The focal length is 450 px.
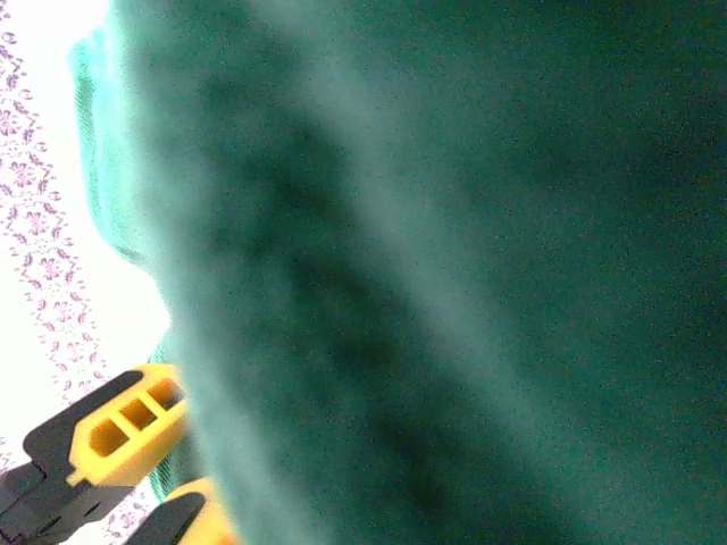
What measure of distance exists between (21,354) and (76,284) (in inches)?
4.30

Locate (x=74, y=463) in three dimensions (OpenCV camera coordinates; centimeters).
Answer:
(-8.6, 5.6, 13.2)

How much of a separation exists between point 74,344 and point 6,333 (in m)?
0.076

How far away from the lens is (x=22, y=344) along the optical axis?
0.566 meters

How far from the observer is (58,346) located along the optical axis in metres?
0.591

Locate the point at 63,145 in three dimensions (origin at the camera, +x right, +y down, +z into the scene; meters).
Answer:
(-0.377, -0.165, 0.554)

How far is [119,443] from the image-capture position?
0.146 meters

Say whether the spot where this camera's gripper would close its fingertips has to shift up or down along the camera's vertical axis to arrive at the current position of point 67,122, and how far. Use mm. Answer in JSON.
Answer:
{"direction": "up", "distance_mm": 230}

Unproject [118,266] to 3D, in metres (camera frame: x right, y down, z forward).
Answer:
(-0.338, -0.015, 0.612)

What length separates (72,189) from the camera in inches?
22.37

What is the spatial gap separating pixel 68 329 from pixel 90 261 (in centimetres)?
9.6

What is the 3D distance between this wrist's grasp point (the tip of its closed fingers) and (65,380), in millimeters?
662

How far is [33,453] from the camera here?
0.130 meters

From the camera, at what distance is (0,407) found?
56.6cm

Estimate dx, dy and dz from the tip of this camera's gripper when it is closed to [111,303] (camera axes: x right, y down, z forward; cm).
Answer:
(-35.4, 0.2, 52.9)

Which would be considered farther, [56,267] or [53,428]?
[56,267]

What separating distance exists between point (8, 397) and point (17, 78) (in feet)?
1.293

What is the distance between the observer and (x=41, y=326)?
0.575 m

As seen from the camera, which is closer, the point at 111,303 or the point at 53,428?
the point at 53,428

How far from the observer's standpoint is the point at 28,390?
1.901ft

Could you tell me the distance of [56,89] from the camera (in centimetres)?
53.9

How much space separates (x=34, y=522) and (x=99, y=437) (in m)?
0.026

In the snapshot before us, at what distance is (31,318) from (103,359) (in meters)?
0.106
